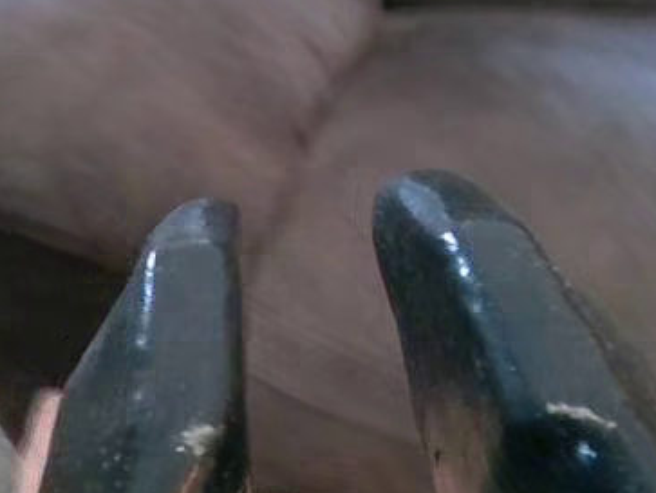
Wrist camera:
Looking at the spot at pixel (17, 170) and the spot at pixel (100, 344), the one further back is the spot at pixel (17, 170).
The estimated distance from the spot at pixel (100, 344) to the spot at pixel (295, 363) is 36.2 cm.
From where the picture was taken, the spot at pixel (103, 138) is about 35.5 cm away.
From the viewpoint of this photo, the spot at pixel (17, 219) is 37.6 cm away.
